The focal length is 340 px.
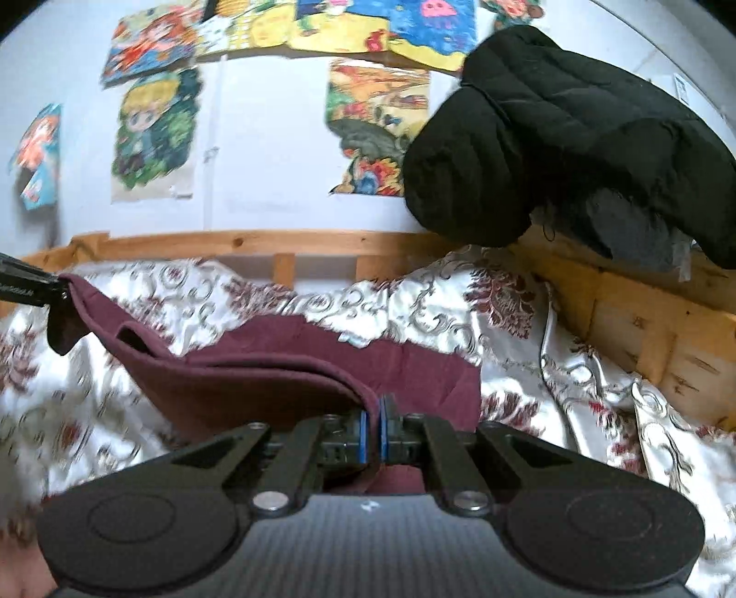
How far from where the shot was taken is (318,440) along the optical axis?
0.276 feet

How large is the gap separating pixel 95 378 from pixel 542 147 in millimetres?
739

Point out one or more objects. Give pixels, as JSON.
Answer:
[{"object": "garment", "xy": [276, 368]}]

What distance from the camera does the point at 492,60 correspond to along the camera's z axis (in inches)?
20.03

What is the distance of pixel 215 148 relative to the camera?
2.268 feet

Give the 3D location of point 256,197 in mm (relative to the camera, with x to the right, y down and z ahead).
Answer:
(-275, -297, 749)

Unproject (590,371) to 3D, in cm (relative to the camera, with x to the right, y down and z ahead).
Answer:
(31.0, 7.2, 41.2)

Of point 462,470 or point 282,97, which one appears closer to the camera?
point 462,470

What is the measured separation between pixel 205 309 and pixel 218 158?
0.38 metres

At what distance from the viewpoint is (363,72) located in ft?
2.25

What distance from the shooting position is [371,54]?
2.193 feet

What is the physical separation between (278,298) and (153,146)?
0.53 meters

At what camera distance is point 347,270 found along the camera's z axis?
0.80m

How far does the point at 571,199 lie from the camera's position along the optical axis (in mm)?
460

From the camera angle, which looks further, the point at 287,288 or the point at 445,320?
the point at 287,288

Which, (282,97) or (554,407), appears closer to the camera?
(554,407)

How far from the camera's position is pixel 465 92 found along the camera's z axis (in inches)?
19.61

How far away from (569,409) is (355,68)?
2.783 ft
